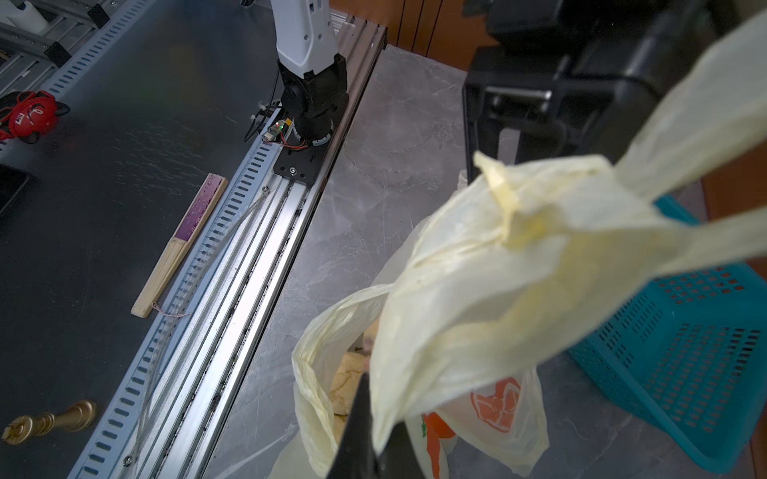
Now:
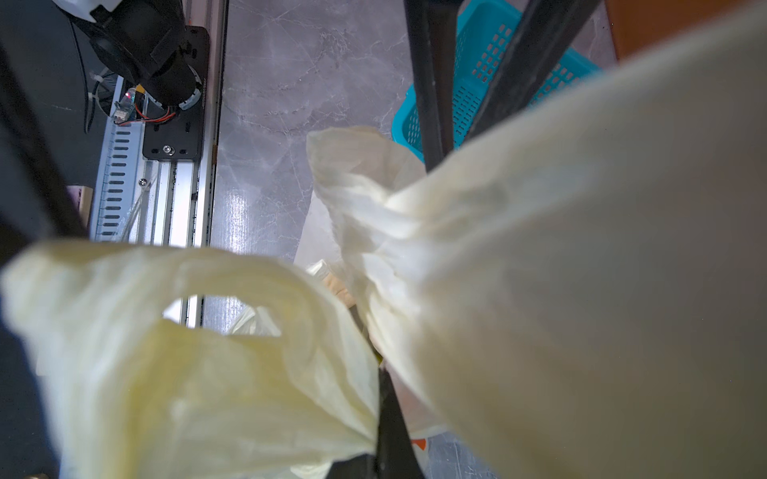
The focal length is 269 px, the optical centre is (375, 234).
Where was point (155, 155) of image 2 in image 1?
[281, 171]
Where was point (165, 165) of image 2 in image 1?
[285, 182]
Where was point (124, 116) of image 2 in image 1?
[270, 138]
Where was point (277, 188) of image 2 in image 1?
[365, 228]
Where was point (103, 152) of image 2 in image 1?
[245, 158]
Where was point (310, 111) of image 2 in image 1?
[409, 175]
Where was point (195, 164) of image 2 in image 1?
[307, 188]
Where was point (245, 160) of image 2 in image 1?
[346, 197]
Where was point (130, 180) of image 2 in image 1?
[256, 184]
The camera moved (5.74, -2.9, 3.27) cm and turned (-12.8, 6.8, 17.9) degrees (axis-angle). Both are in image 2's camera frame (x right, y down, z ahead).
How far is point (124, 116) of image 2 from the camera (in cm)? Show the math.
In image 1: (270, 138)
Lens distortion: small, but non-square pixels can throw off triangulation
Depth by eye ≈ 37.0 cm
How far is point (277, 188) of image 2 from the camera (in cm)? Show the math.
In image 1: (365, 228)
Lens distortion: small
Without the rotation = (365, 228) rotated by (12.8, -6.8, -17.9) degrees = (321, 176)
Disparity in x = 321 - 277 = 44 px
Pixels from centre = 321 - 375 = -54 px
Depth = (focal length * move right - pixels from centre * move ahead) / disparity = (269 * 5.74 - (-54) * 3.27) / 44 = (1544.06 - (-176.58)) / 44 = 1720.64 / 44 = 39.1 cm
